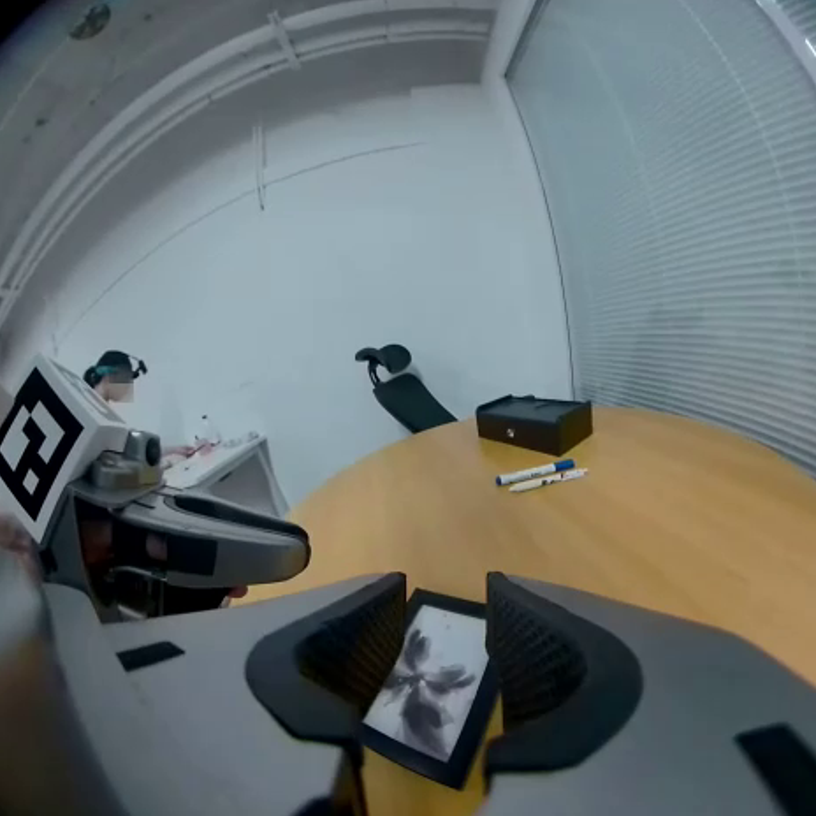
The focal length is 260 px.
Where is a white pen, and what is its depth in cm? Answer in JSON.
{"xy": [577, 472], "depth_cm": 43.5}
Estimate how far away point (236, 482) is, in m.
1.41
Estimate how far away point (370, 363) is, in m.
1.21
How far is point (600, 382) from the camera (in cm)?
101.7
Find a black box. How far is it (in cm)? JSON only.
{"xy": [542, 426], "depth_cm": 52.1}
